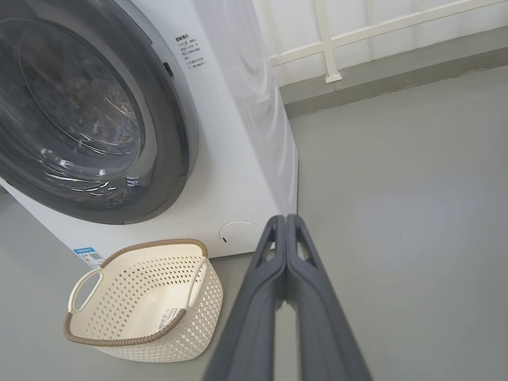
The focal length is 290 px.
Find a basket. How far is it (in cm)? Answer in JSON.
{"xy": [146, 316], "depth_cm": 64.6}
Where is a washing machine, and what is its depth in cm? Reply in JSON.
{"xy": [86, 70], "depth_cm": 47.6}
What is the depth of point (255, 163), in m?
0.508
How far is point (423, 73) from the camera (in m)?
1.126
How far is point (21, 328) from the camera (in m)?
0.748
